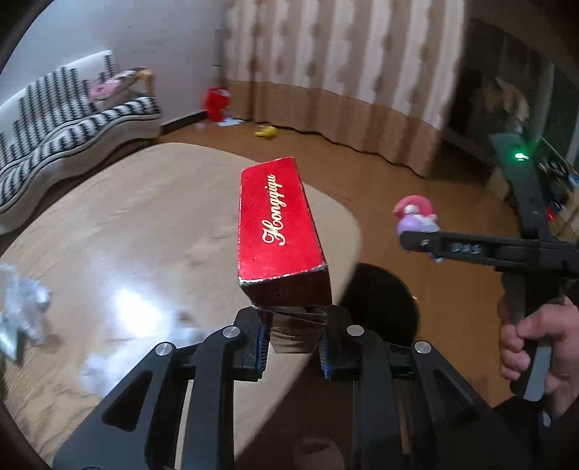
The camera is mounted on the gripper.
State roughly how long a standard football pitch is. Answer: About 105 metres
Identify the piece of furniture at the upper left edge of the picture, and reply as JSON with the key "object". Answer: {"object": "striped sofa"}
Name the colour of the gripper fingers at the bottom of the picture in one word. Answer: Black
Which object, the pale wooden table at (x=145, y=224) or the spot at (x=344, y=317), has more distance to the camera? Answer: pale wooden table at (x=145, y=224)
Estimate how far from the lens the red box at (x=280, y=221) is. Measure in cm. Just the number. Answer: 7.4
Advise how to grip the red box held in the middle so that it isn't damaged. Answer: Hold its sides gently without crushing it.
